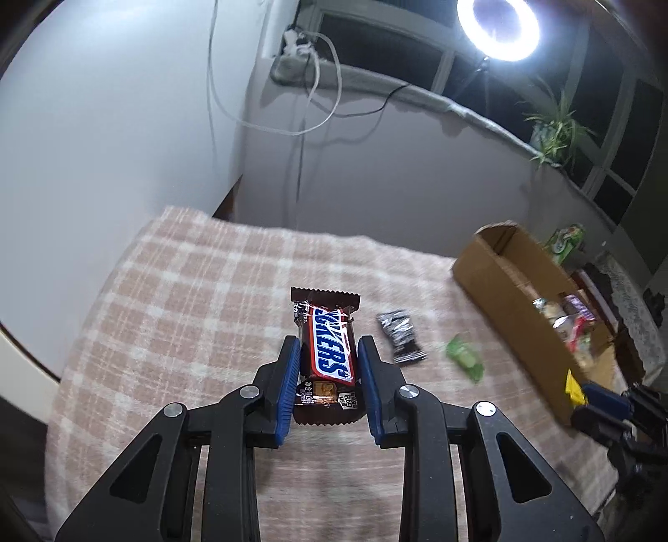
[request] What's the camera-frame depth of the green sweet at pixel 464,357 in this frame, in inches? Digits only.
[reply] 7.9
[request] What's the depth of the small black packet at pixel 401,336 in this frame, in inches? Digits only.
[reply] 7.8
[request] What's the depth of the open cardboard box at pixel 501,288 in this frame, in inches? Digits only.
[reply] 8.5
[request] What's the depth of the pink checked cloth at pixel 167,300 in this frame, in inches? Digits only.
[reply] 7.0
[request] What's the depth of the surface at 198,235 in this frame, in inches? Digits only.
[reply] 9.1
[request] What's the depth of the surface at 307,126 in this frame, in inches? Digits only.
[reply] 20.9
